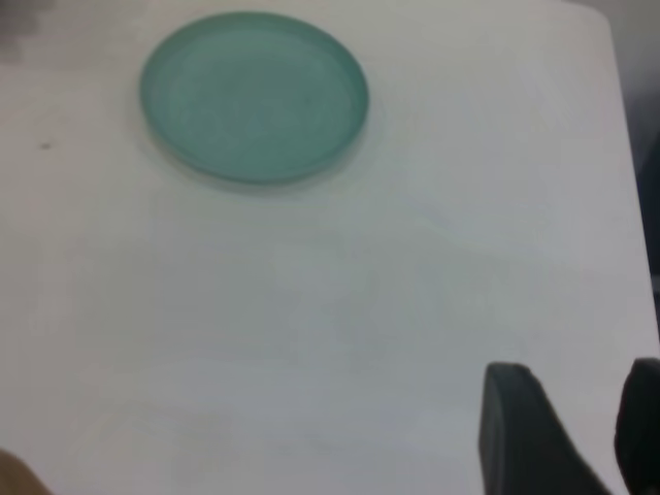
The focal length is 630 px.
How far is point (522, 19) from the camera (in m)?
0.688
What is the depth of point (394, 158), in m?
0.567
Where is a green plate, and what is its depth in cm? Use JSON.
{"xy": [256, 95], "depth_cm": 58.7}
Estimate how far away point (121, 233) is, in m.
0.502
